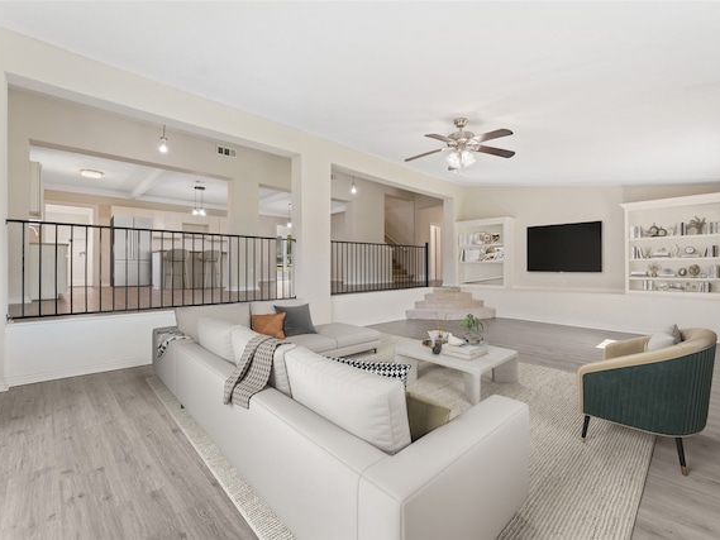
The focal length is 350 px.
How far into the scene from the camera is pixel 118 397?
3126mm

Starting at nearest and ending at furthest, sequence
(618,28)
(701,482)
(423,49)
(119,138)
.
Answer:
(701,482) → (618,28) → (423,49) → (119,138)

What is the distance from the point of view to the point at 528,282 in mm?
7671

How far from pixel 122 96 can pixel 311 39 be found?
7.23 feet

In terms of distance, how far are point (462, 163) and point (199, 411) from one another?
3.82m

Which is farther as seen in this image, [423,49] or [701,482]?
[423,49]

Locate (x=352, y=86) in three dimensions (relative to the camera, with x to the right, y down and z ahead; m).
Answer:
(-0.08, -1.97, 3.71)

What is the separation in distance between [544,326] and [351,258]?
5161 mm

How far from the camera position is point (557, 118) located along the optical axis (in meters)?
3.98

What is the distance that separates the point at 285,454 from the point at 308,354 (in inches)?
17.8

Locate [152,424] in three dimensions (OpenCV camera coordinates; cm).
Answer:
(-156, 116, 264)

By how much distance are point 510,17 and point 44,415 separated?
4657mm

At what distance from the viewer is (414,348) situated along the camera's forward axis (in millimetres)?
3589

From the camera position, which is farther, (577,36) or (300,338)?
(300,338)

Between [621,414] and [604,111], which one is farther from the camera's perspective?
[604,111]

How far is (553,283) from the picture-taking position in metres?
7.33

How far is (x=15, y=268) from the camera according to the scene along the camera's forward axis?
5156mm

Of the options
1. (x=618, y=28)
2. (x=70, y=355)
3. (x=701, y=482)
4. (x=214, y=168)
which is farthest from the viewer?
(x=214, y=168)

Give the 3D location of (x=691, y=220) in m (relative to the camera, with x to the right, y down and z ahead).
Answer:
(5.49, -0.82, 5.58)

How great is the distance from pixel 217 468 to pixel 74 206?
10818mm

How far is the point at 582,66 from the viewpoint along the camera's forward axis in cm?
296

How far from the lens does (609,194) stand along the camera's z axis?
21.7 feet

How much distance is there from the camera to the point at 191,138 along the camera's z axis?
6.57 meters
